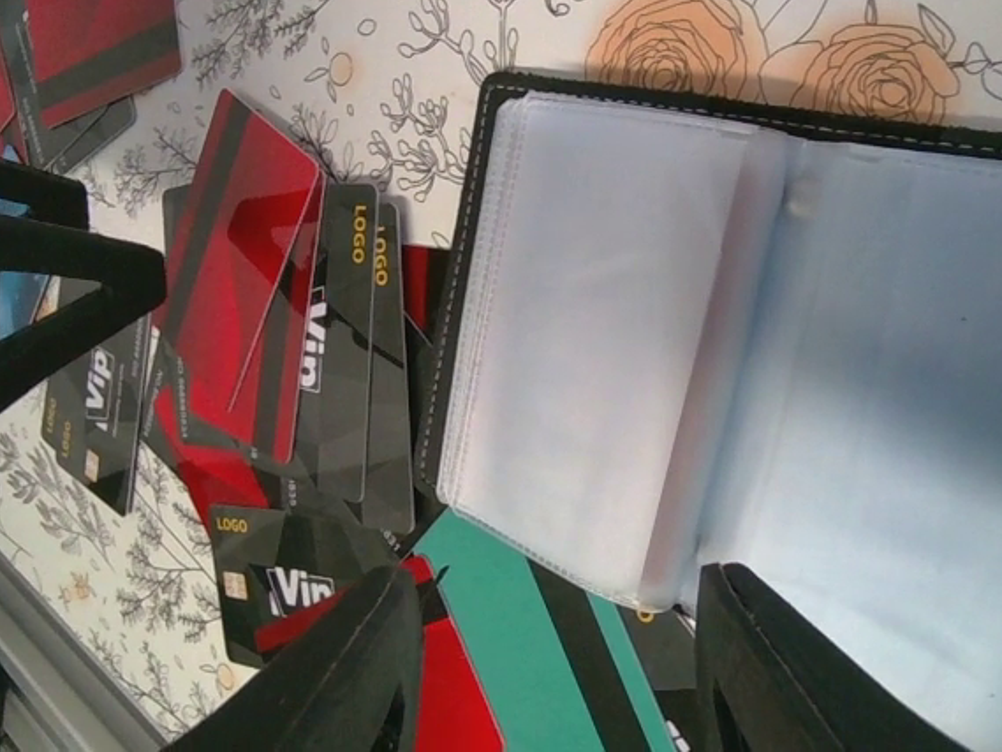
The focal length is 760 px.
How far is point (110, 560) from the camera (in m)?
0.29
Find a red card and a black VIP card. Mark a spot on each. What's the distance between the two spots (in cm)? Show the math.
Red card: at (101, 2), depth ≈ 26.1 cm
Black VIP card: at (349, 205), depth ≈ 20.3 cm
Gap across the image ≈ 13.1 cm
Depth gap = 26.1 - 20.3 = 5.8 cm
Straight-line distance = √(gap across the image² + depth gap²) = √(13.1² + 5.8²) = 14.3 cm
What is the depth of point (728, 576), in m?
0.09
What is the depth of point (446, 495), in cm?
18.1
